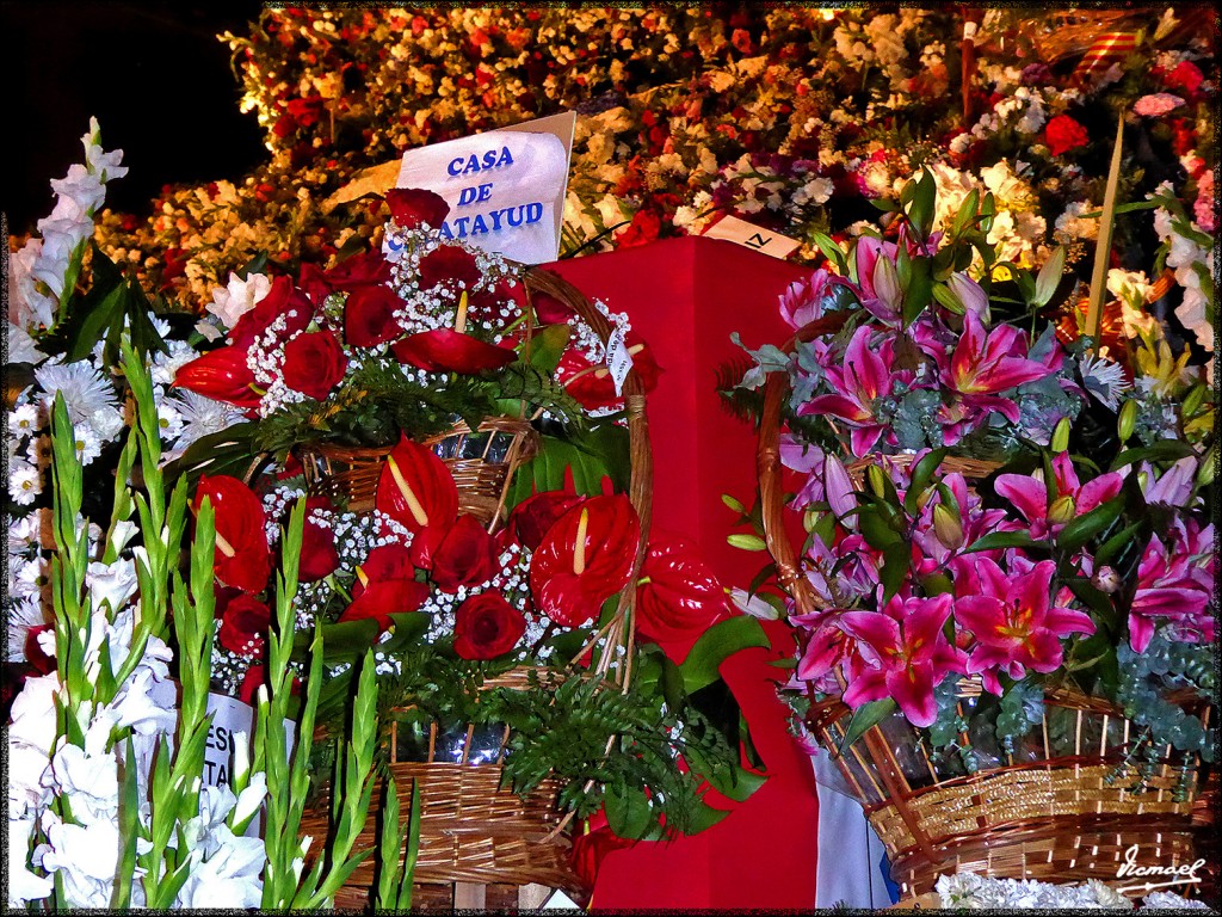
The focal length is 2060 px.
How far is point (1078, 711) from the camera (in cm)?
207.7
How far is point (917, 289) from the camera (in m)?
2.180
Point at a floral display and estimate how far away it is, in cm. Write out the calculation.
Location: (987, 500)
Edges: (856, 246), (1139, 769)
Size in pixels = √((1139 − 856)² + (769 − 246)²) = 595 px
Physical size ≈ 61.1 cm
Distance = focal length × physical size / size in pixels = 2060 × 61.1 / 595 = 211.5 cm
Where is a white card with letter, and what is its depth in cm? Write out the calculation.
Location: (500, 186)
Edges: (399, 177), (565, 192)
Size in pixels = √((565 − 399)² + (192 − 177)²) = 167 px
Physical size ≈ 20.1 cm
Distance = focal length × physical size / size in pixels = 2060 × 20.1 / 167 = 247.9 cm
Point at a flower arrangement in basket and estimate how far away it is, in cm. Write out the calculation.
Location: (473, 553)
Edges: (332, 274), (619, 836)
Size in pixels = √((619 − 332)² + (836 − 274)²) = 631 px
Physical size ≈ 64.4 cm
Distance = focal length × physical size / size in pixels = 2060 × 64.4 / 631 = 210.2 cm
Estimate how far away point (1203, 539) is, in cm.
207.0
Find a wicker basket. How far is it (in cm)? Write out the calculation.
Location: (458, 781)
Edges: (434, 899), (591, 302)
Size in pixels = √((591 − 434)² + (899 − 302)²) = 617 px
Physical size ≈ 61.2 cm
Distance = focal length × physical size / size in pixels = 2060 × 61.2 / 617 = 204.3 cm
